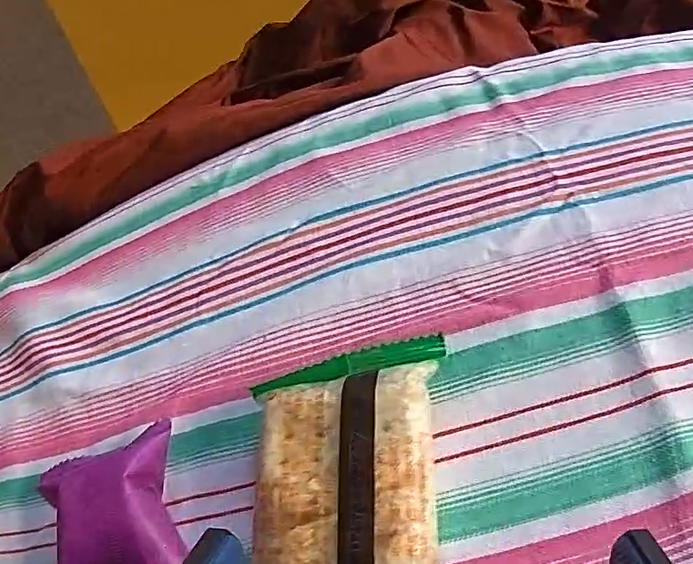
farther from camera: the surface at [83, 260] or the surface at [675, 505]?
The surface at [83, 260].
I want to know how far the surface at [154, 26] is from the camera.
0.695 m.
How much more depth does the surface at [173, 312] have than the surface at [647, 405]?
0.090 m.
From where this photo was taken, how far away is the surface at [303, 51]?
0.384 m.
